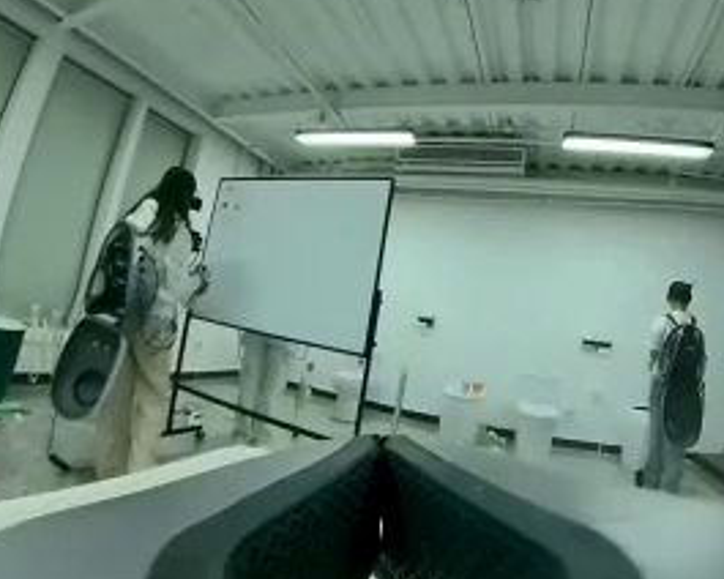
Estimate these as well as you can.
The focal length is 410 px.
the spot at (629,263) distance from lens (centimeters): 458.1
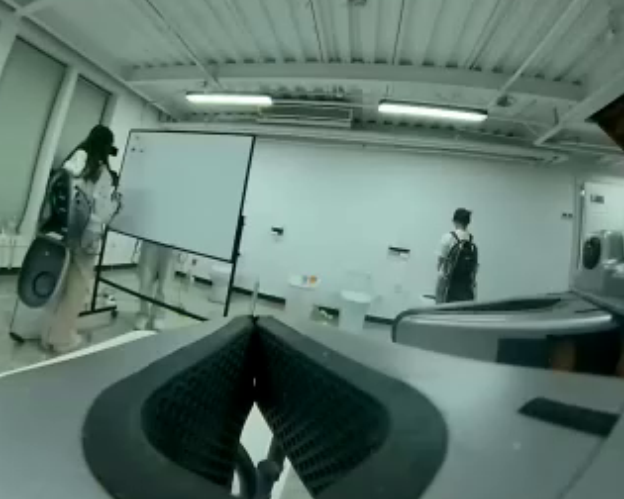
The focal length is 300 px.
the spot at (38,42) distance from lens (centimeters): 225.1
